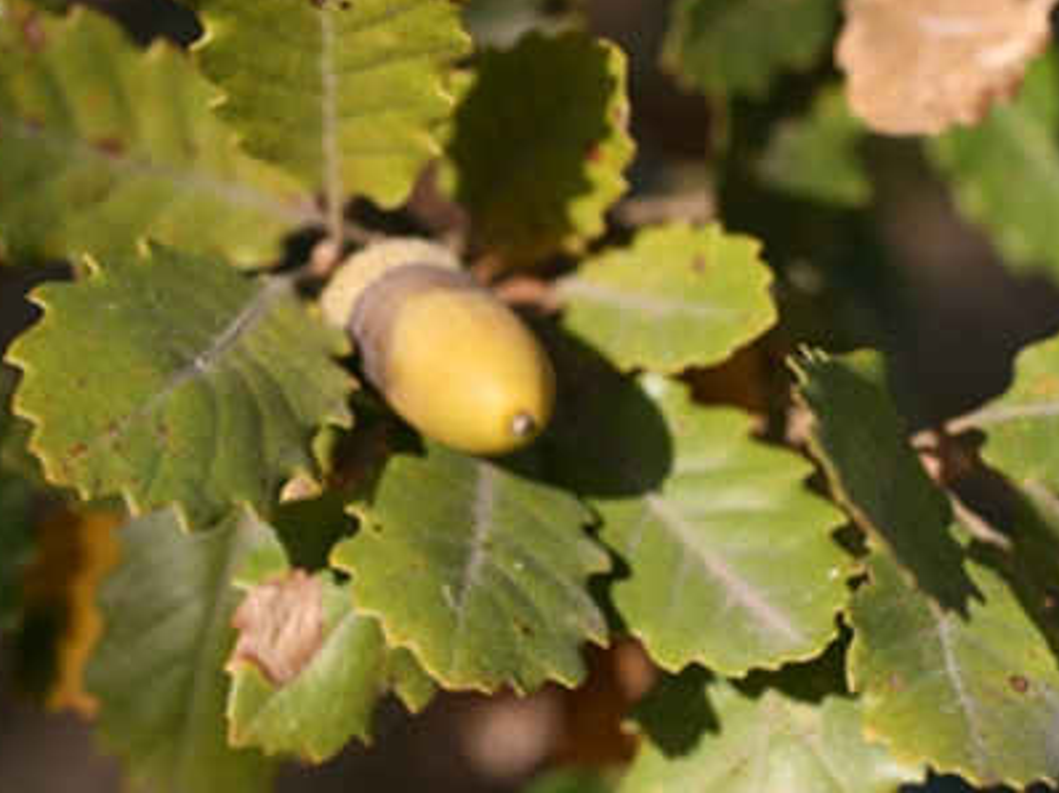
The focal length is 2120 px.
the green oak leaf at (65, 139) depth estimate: 20.4 centimetres
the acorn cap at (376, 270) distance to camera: 19.8 centimetres
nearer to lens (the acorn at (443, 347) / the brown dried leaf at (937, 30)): the acorn
